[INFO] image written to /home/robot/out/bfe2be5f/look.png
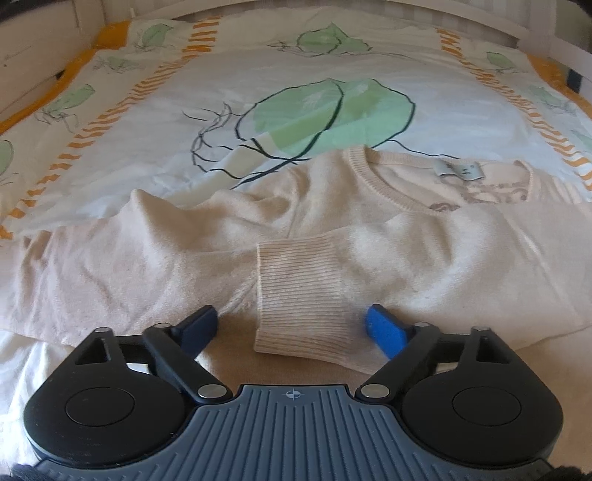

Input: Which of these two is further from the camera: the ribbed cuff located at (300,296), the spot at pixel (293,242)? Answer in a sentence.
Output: Of the ribbed cuff located at (300,296) and the spot at pixel (293,242), the more distant from the viewpoint is the spot at pixel (293,242).
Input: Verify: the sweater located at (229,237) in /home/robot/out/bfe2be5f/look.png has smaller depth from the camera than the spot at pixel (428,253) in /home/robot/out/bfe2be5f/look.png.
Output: no
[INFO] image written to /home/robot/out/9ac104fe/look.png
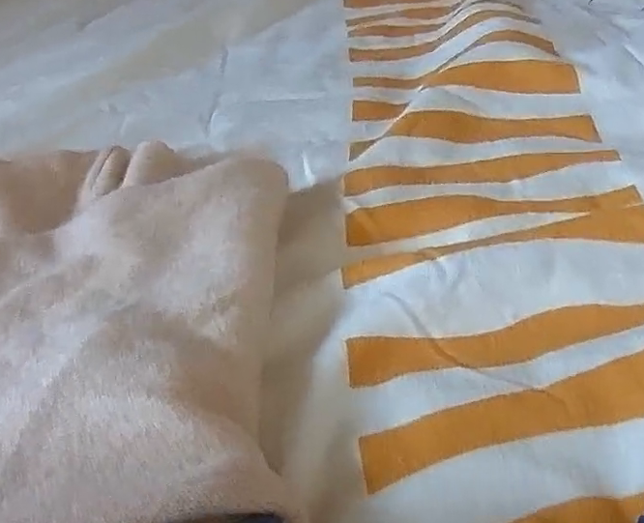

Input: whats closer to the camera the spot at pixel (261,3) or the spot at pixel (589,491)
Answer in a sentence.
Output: The nearer to the camera, of the spot at pixel (261,3) and the spot at pixel (589,491), is the spot at pixel (589,491).
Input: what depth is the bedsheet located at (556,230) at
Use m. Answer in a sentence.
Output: The camera is separated from the bedsheet located at (556,230) by 0.199 meters.
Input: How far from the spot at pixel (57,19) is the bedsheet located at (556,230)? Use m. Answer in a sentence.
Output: The bedsheet located at (556,230) and the spot at pixel (57,19) are 0.361 meters apart.
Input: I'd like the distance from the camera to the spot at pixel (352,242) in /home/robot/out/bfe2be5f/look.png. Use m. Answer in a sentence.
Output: Relative to the camera, the spot at pixel (352,242) in /home/robot/out/bfe2be5f/look.png sits at a depth of 0.155 meters.
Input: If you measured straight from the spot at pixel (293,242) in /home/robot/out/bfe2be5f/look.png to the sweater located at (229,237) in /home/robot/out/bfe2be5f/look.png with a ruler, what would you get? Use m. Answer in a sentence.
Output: The spot at pixel (293,242) in /home/robot/out/bfe2be5f/look.png and the sweater located at (229,237) in /home/robot/out/bfe2be5f/look.png are 0.041 meters apart.
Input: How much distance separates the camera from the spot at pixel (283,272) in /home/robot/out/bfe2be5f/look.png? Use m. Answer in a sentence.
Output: The picture puts the spot at pixel (283,272) in /home/robot/out/bfe2be5f/look.png at a depth of 0.147 meters.
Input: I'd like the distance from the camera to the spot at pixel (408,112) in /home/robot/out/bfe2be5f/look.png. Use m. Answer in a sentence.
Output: The picture puts the spot at pixel (408,112) in /home/robot/out/bfe2be5f/look.png at a depth of 0.285 meters.
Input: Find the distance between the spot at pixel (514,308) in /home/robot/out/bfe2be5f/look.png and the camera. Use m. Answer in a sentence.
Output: In camera coordinates, the spot at pixel (514,308) in /home/robot/out/bfe2be5f/look.png has a depth of 0.113 meters.
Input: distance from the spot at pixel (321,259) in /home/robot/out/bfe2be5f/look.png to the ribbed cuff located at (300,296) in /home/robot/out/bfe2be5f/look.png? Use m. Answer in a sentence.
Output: The distance from the spot at pixel (321,259) in /home/robot/out/bfe2be5f/look.png to the ribbed cuff located at (300,296) in /home/robot/out/bfe2be5f/look.png is 0.025 meters.
